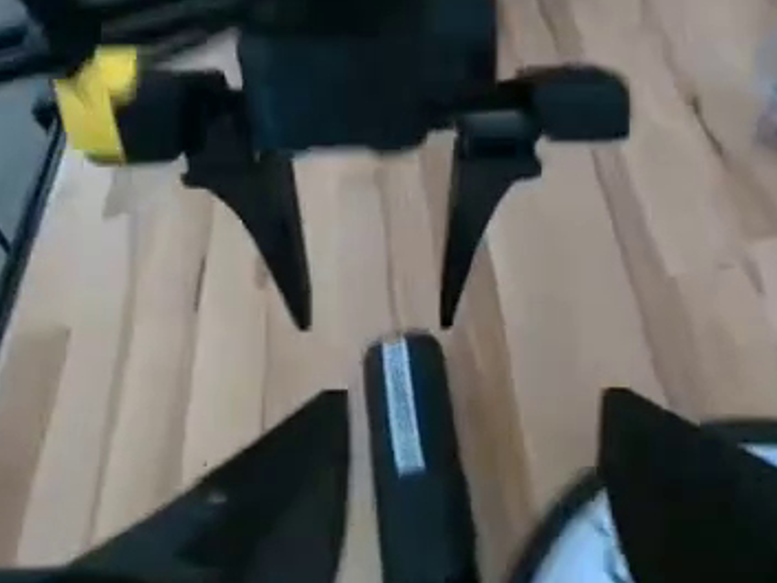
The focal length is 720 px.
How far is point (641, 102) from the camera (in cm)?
45.2
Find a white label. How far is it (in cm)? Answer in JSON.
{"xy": [406, 443], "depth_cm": 32.6}
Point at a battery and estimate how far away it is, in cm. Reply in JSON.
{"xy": [421, 482], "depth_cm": 31.4}
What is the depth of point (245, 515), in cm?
6.6
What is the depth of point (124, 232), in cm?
49.4
